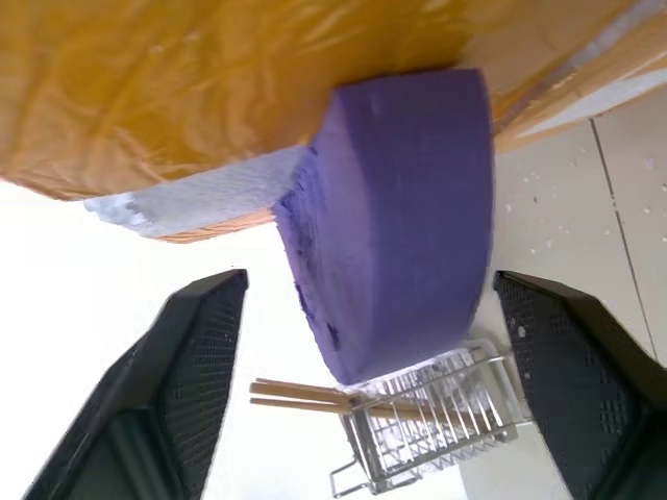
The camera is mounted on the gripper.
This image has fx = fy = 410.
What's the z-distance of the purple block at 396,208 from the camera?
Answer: 0.066 metres
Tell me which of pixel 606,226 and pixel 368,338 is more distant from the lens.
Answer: Pixel 606,226
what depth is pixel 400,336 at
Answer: 0.084 metres
